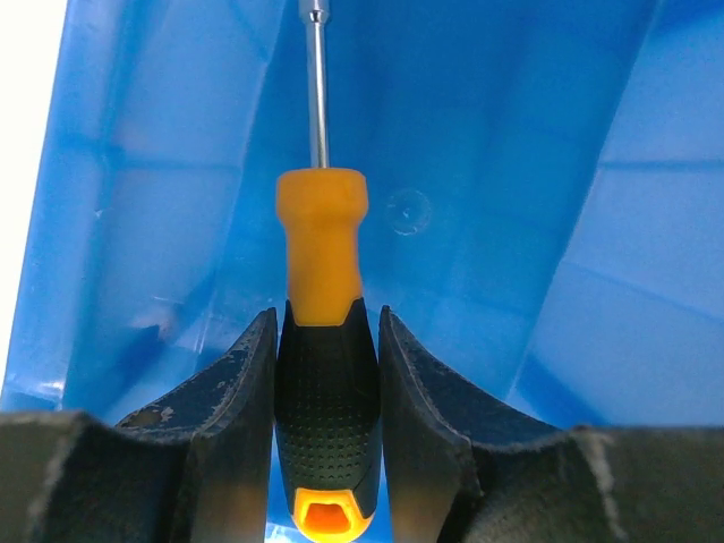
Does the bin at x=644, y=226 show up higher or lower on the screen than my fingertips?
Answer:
higher
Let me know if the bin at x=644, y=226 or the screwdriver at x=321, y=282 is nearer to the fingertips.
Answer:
screwdriver
